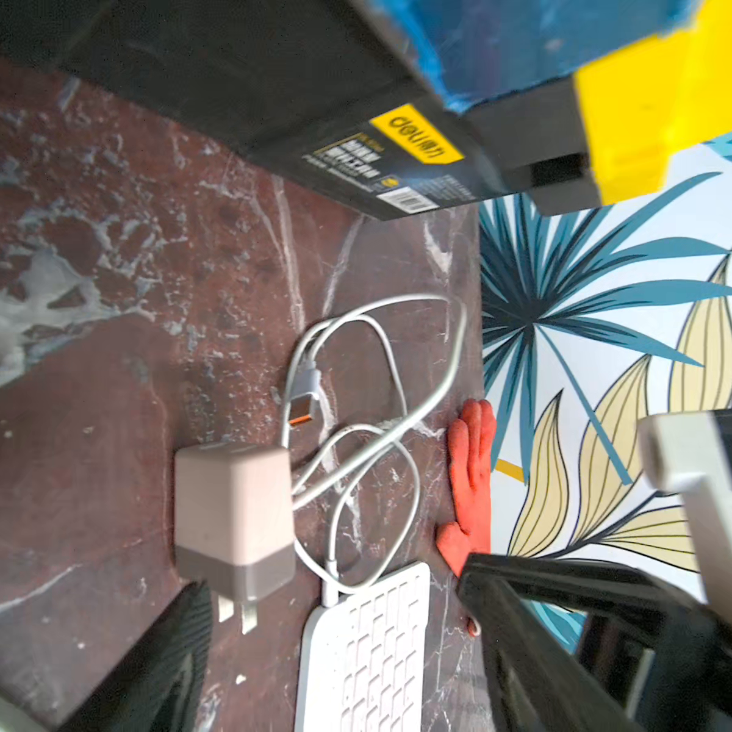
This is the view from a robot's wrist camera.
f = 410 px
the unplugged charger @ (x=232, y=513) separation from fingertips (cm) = 5.2
